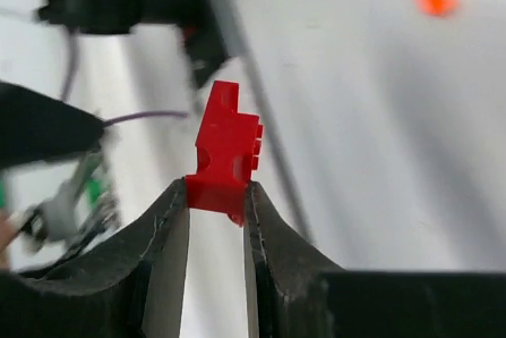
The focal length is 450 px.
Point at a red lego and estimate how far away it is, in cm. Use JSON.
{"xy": [230, 134], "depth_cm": 16.2}
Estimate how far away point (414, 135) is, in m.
0.261
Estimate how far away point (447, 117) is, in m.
0.242
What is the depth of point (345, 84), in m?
0.302
